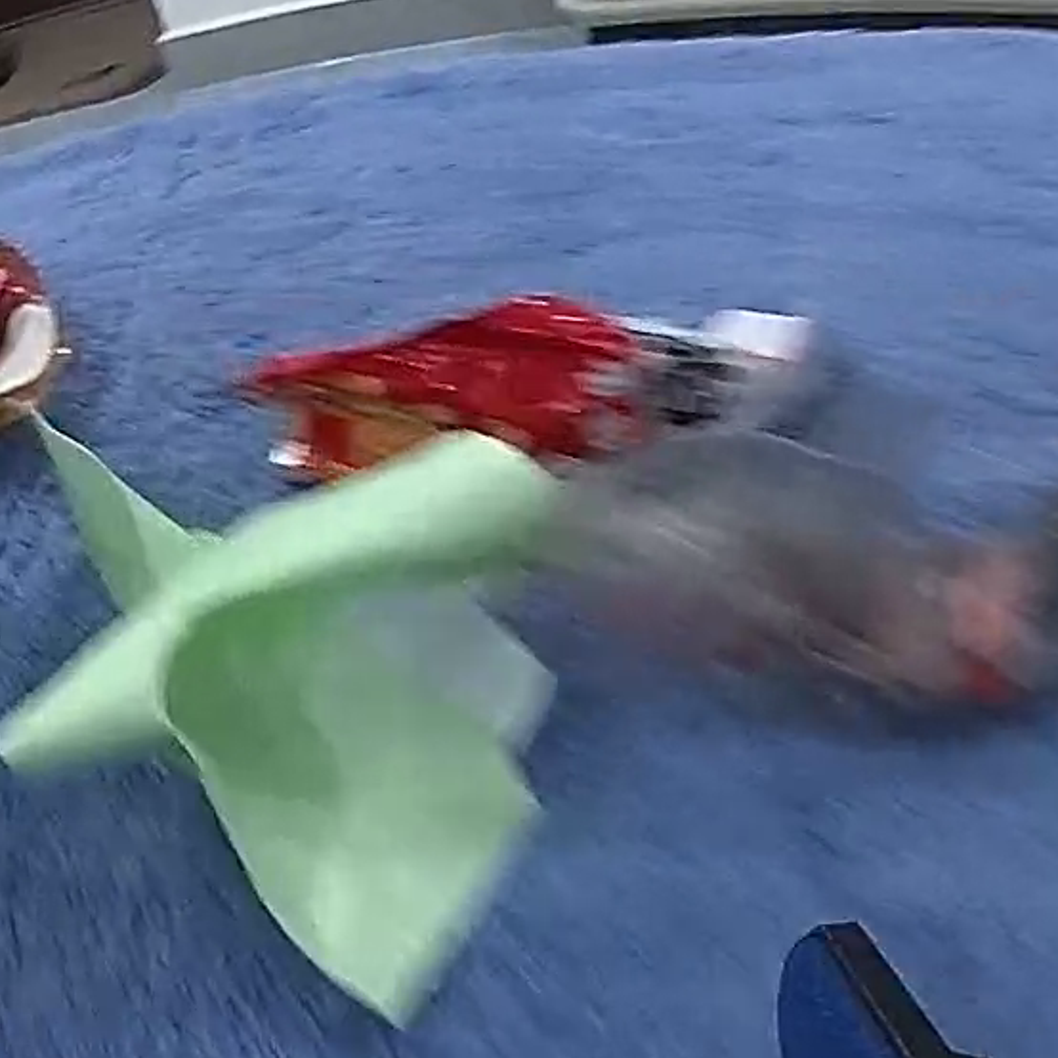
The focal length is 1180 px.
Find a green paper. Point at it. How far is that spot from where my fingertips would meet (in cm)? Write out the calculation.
Where the fingertips would meet: pixel (388, 950), depth ~ 12.9 cm
Green paper: pixel (317, 654), depth ~ 16.4 cm
Ahead = object depth - fingertip depth = 16.4 - 12.9 = 3.5 cm
Right of the fingertips ~ -1.0 cm
Down from the fingertips ~ -3.3 cm
Distance = sqrt(ahead**2 + right**2 + down**2) = sqrt(3.5**2 + (-1.0)**2 + (-3.3)**2) = 4.9 cm
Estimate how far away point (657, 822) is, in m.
0.164
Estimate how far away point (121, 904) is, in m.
0.178
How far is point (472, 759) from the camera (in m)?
0.170
